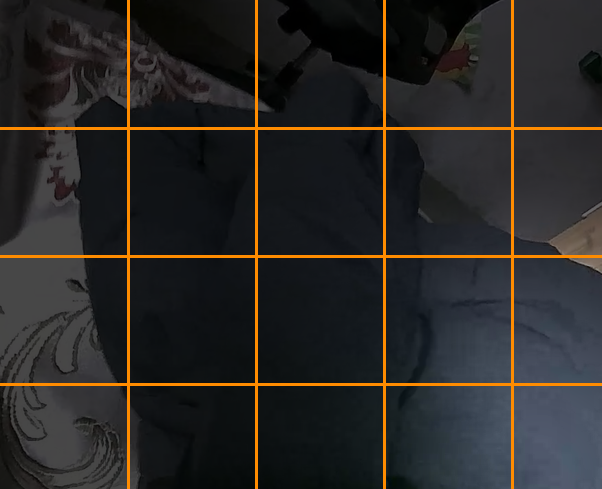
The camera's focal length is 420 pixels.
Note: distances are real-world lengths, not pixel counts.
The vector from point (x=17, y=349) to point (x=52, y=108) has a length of 0.135 meters.
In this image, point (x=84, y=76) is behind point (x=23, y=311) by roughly 0.067 meters.
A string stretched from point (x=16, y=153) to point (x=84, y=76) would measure 0.070 meters.
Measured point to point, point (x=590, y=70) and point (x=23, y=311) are 2.146 meters apart.
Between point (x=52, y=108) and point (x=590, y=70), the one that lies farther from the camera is point (x=590, y=70).
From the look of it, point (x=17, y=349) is 0.137 meters from the camera.
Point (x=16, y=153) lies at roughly 0.170 meters from the camera.
